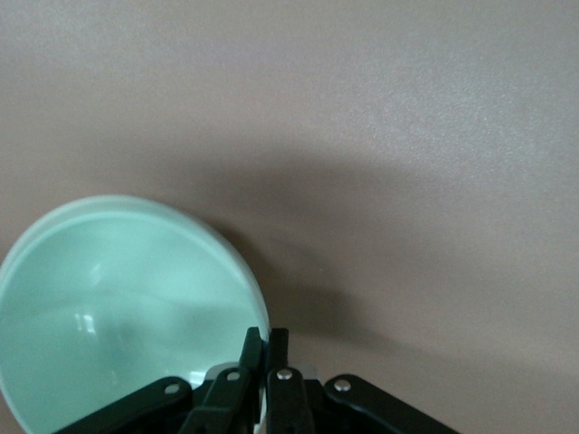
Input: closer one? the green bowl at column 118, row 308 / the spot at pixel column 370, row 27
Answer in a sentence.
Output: The spot at pixel column 370, row 27 is in front.
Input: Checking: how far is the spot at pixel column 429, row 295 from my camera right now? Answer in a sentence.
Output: The camera is 0.179 metres from the spot at pixel column 429, row 295.
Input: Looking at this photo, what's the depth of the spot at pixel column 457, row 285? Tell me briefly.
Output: 0.176 metres.
